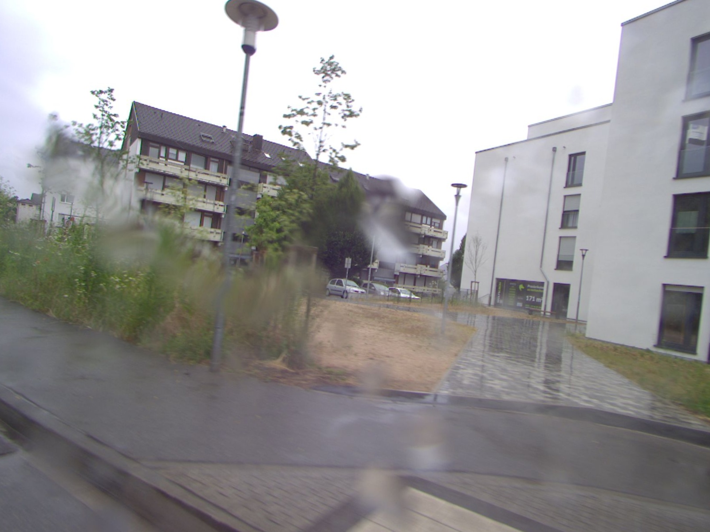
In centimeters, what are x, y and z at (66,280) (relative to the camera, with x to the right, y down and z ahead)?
(-506, 24, 768)

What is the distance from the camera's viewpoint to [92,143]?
1210cm

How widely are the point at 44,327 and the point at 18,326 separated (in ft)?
0.95

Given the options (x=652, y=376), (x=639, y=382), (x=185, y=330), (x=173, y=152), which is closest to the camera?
(x=185, y=330)

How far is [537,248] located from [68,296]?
32570 mm

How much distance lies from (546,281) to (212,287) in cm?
3082

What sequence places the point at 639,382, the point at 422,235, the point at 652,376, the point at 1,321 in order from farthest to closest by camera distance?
the point at 422,235 → the point at 652,376 → the point at 639,382 → the point at 1,321

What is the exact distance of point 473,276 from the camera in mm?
38964

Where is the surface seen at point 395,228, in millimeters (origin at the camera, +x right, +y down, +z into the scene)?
(5491, -4752, 58976)

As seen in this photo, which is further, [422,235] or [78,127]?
[422,235]

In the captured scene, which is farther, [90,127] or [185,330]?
[90,127]

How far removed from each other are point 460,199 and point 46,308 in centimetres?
1111

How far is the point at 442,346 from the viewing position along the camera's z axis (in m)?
11.0

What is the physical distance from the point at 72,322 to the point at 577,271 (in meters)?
31.2

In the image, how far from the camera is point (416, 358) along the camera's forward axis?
28.4 feet

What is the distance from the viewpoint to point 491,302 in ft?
121

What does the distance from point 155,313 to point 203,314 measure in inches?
38.3

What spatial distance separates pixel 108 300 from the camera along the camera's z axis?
736 cm

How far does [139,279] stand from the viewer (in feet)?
24.3

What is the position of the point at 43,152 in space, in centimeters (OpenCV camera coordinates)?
(-1270, -447, 1800)

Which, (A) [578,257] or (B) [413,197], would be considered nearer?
(A) [578,257]

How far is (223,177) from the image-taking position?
44432 mm

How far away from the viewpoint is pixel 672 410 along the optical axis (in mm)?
6613
